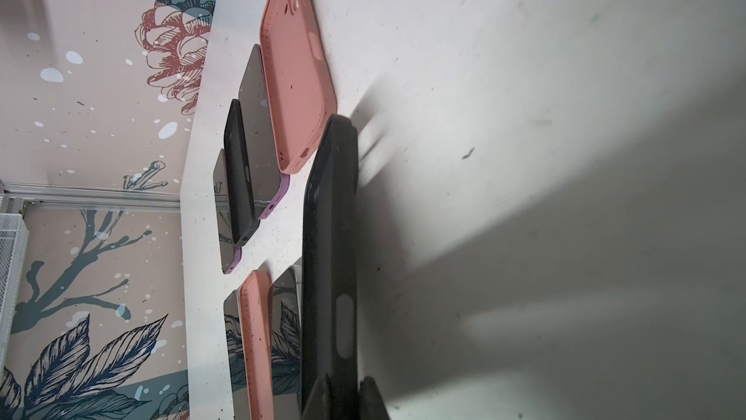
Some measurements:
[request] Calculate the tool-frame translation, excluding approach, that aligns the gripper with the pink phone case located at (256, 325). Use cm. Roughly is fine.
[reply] left by 9 cm and down by 13 cm
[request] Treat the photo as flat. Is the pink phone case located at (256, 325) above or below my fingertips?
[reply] above
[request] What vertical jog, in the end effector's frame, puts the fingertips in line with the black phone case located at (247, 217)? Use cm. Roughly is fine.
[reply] down by 4 cm
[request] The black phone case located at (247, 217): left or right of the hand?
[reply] left
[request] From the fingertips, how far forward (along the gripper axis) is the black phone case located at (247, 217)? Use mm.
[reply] approximately 213 mm
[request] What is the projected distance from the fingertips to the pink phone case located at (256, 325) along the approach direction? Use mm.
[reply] approximately 156 mm
